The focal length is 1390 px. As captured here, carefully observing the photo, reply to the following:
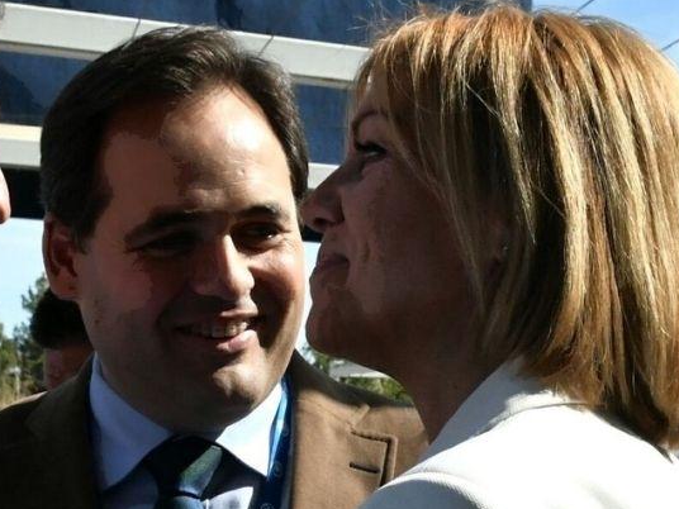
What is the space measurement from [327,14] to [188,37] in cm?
806

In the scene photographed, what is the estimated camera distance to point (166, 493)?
231 centimetres

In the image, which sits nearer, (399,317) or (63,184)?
(399,317)

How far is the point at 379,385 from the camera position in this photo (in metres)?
22.5

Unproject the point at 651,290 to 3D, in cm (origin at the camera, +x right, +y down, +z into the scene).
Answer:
(35, 4, 162)

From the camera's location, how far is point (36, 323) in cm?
548

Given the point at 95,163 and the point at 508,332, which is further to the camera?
the point at 95,163

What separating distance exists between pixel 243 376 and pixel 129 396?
8.1 inches

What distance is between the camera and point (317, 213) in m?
1.86

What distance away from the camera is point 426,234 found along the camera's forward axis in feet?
5.55

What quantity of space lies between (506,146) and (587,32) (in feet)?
0.77

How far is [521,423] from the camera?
1460 mm

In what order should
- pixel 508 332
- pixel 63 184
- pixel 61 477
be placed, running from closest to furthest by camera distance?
pixel 508 332, pixel 61 477, pixel 63 184

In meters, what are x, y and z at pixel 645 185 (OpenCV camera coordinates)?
(0.35, -0.08, 1.66)

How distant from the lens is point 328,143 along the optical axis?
10006 millimetres

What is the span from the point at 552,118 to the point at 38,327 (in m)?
4.07

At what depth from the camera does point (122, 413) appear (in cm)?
242

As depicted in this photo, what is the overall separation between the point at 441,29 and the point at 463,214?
0.90 ft

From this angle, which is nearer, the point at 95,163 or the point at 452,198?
the point at 452,198

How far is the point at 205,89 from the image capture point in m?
2.61

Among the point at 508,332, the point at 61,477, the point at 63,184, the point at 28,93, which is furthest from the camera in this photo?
the point at 28,93

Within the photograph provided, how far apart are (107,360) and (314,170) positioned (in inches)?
190

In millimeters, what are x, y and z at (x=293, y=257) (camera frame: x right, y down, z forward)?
(-87, 6, 2620)
